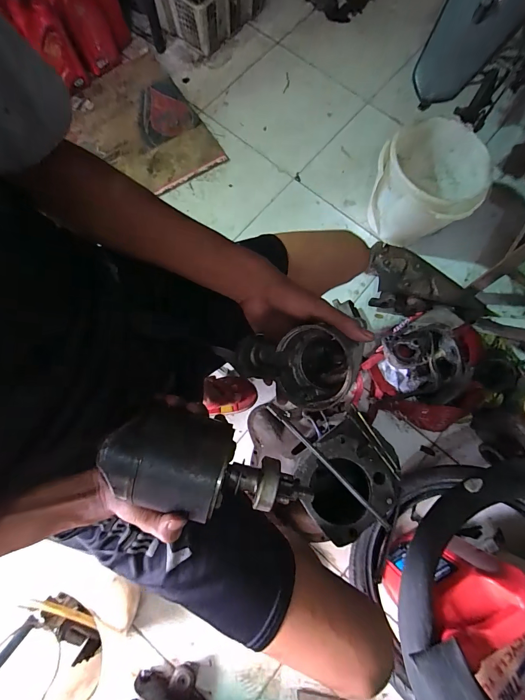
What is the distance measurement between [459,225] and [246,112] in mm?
763

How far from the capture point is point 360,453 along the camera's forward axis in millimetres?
595

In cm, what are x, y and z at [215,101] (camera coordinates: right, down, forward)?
(-15.4, -81.8, 111.9)

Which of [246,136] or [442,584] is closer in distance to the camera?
[442,584]

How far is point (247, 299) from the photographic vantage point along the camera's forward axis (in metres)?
0.366

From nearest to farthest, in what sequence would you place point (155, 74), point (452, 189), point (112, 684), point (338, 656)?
point (338, 656)
point (112, 684)
point (452, 189)
point (155, 74)

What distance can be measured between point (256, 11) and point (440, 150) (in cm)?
86.1

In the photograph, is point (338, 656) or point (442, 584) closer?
point (338, 656)

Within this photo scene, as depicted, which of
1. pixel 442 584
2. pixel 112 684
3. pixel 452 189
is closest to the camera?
pixel 442 584

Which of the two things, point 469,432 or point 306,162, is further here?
point 306,162

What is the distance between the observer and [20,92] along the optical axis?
23.1cm

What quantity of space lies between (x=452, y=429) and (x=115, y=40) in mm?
1504

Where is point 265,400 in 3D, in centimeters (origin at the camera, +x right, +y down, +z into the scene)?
(0.9, 13.4, 91.0)

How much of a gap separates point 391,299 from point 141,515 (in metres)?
0.776

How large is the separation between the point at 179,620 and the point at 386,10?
200.0 centimetres

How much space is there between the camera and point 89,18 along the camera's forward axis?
1.003 metres

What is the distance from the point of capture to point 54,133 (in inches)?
10.44

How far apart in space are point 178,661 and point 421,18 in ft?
6.786

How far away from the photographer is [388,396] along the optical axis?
2.789 feet

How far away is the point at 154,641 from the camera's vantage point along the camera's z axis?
0.775 metres

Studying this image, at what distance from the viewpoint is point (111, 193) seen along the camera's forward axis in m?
0.333

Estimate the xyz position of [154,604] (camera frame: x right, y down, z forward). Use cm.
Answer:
(-26.1, 61.2, 81.6)

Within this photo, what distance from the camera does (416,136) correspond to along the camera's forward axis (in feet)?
2.802
